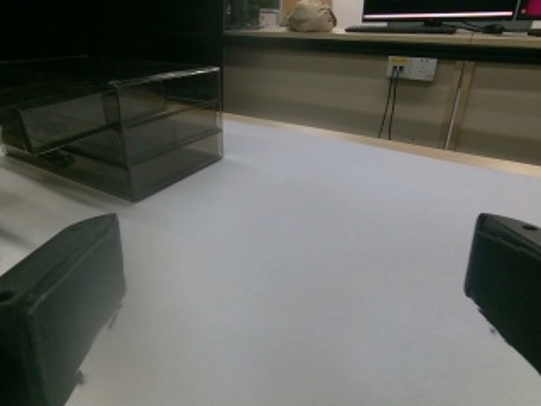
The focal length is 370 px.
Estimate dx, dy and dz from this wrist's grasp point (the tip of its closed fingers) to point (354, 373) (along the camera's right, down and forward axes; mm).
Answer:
(33, 71, 60)

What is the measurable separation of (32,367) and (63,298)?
0.01 m

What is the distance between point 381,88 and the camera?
140.1 centimetres

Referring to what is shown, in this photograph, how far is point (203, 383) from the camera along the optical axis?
16.6 centimetres

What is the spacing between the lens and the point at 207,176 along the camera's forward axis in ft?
1.22

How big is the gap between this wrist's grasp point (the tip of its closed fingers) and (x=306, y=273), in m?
0.13

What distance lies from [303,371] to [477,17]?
1748mm

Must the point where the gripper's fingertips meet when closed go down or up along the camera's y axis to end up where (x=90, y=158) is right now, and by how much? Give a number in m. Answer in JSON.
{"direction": "up", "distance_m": 0.050}

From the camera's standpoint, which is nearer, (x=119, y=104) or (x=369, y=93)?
(x=119, y=104)

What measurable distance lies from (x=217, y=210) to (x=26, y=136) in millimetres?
146

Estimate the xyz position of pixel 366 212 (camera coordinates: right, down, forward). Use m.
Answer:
(0.080, 0.008, 0.309)

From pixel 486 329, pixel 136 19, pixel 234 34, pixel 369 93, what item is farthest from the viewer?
pixel 234 34

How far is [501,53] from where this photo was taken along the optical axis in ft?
3.94

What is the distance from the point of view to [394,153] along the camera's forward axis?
17.12 inches

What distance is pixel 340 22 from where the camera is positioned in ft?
6.05

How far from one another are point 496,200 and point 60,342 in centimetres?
35.8

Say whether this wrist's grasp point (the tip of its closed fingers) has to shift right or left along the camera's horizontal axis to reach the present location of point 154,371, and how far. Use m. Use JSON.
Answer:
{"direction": "left", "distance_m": 0.061}

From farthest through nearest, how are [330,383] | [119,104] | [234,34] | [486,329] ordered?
1. [234,34]
2. [119,104]
3. [486,329]
4. [330,383]

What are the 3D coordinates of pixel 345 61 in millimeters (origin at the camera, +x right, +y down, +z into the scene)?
(289, -544, 1419)

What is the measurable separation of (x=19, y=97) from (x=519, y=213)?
472 mm

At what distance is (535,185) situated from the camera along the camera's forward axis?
35.9cm

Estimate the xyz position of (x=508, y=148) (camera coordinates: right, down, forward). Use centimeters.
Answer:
(82.9, -19.2, 129.5)

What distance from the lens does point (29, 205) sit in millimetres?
314

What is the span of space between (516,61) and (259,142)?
3.760ft

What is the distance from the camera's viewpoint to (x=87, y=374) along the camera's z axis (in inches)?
6.64

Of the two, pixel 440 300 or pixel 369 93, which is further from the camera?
pixel 369 93

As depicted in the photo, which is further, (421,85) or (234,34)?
(234,34)
